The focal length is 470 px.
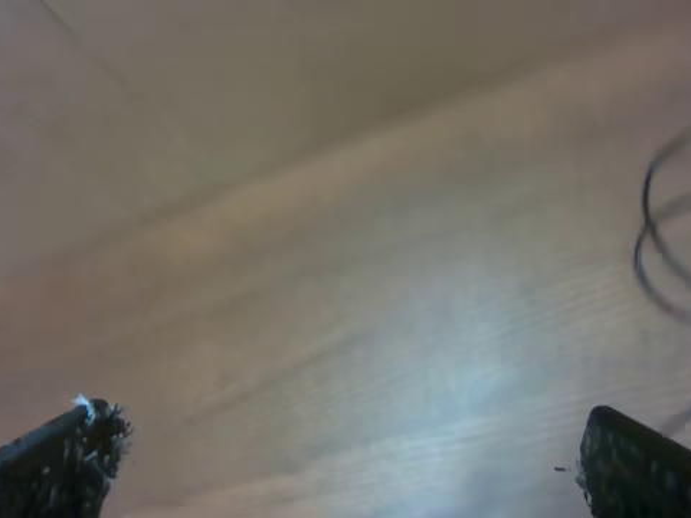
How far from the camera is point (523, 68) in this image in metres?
0.578

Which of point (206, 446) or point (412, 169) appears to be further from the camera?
point (412, 169)

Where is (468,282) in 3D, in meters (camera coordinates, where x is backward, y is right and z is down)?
(-0.505, 0.134, 0.026)

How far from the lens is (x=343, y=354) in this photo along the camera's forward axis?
20.39 inches

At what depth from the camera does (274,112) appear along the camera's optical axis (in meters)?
0.554

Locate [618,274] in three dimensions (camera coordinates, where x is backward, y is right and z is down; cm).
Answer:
(-46.2, 27.6, 1.5)

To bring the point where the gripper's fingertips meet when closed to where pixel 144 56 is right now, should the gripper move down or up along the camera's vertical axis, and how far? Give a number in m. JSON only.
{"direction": "up", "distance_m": 0.231}

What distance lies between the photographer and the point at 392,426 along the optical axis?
1.556 feet

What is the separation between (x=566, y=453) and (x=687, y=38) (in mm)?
494

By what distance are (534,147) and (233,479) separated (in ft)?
1.652

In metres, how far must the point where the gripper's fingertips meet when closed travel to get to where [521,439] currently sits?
0.401

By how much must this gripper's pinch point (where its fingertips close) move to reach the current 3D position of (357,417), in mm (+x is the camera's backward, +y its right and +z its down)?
(-394, 11, 132)

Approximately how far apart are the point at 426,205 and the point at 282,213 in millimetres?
187

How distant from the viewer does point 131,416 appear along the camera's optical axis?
56.9 centimetres

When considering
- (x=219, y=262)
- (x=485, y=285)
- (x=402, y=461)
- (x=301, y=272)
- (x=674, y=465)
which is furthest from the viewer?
(x=219, y=262)

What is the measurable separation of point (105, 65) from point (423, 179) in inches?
14.09

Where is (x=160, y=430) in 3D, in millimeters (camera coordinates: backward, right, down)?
(-550, -216, 201)

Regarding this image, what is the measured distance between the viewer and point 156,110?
1.683ft

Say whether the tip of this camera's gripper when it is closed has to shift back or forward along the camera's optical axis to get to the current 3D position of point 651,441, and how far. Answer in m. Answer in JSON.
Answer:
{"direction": "back", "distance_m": 0.021}

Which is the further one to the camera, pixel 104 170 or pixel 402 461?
pixel 104 170

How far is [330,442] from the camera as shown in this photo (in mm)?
488

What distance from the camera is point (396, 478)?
17.96 inches

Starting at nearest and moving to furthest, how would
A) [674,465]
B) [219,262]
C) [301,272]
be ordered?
[674,465] < [301,272] < [219,262]

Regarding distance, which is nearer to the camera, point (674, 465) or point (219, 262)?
point (674, 465)

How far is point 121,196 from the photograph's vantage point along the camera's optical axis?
622 mm

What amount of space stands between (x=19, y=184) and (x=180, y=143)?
198mm

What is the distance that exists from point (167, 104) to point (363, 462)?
43.2 centimetres
